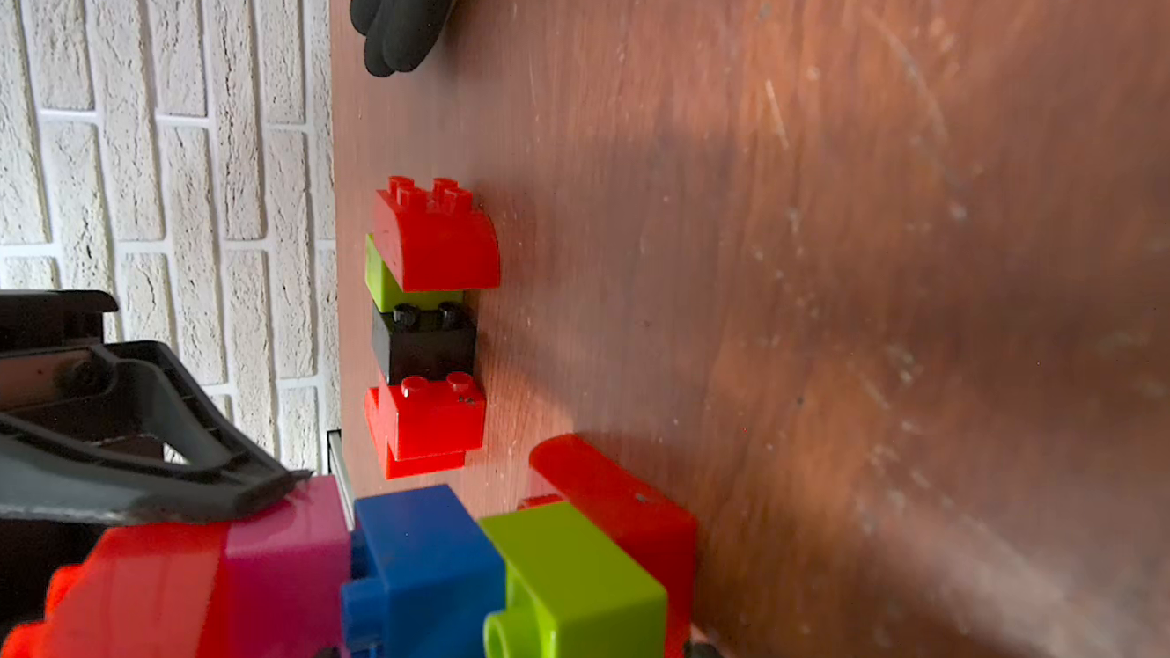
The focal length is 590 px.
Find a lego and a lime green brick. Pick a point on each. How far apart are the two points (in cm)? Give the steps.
Lego: pixel (423, 592), depth ≈ 9.1 cm
Lime green brick: pixel (577, 632), depth ≈ 8.4 cm
Difference across the image ≈ 2.3 cm
Depth difference = 9.1 - 8.4 = 0.7 cm
Total distance = √(difference across the image² + depth difference²) = √(2.3² + 0.7²) = 2.4 cm
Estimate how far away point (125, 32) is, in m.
0.535
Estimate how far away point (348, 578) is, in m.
0.102
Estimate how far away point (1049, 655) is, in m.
0.059
